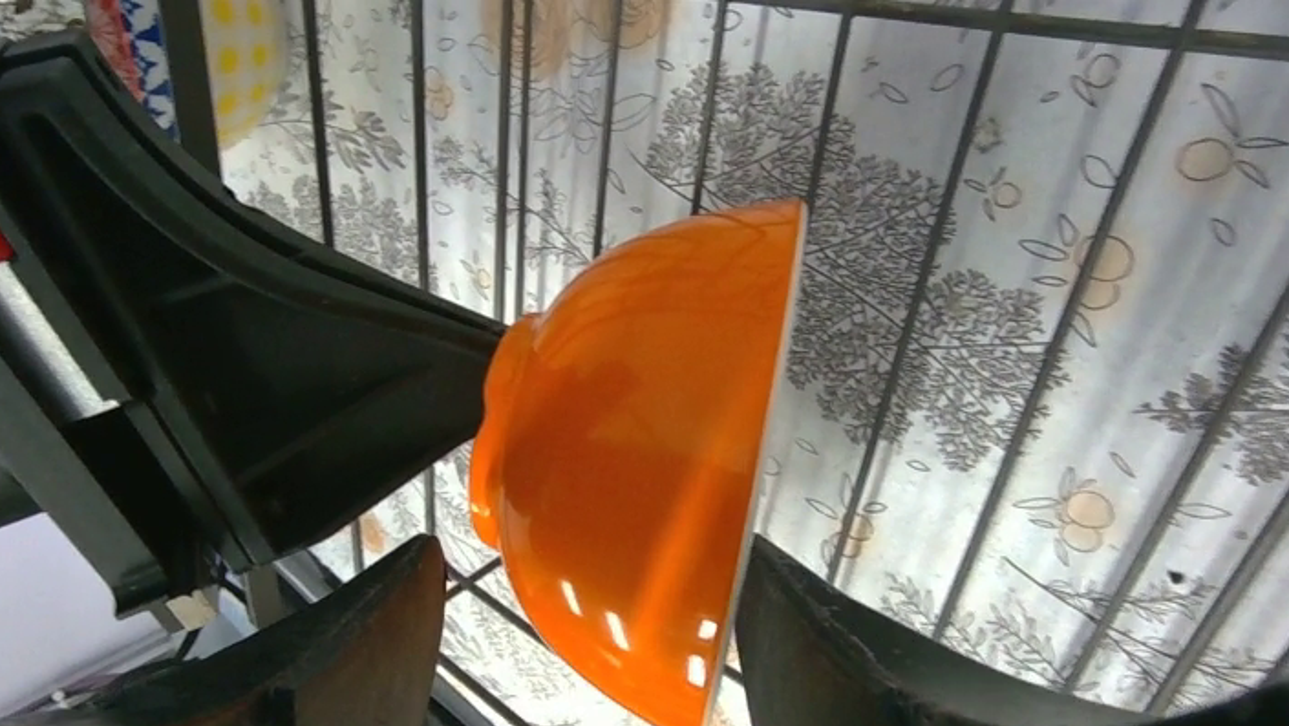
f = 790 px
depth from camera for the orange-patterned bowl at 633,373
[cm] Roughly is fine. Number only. 13
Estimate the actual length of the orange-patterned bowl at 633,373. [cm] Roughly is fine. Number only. 8
